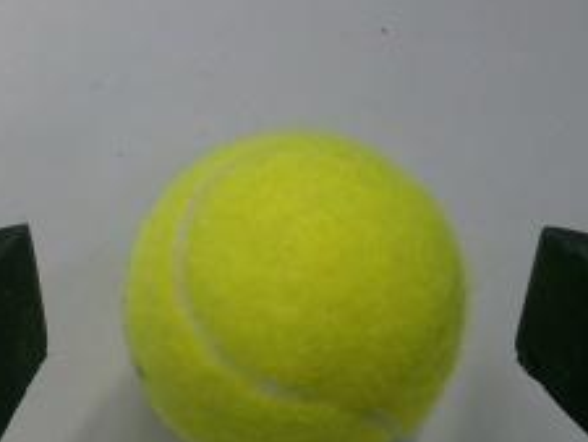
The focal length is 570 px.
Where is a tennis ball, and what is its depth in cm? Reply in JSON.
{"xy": [296, 278], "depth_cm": 8.6}
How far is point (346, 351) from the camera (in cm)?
8.6
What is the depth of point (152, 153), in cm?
17.1
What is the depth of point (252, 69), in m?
0.191
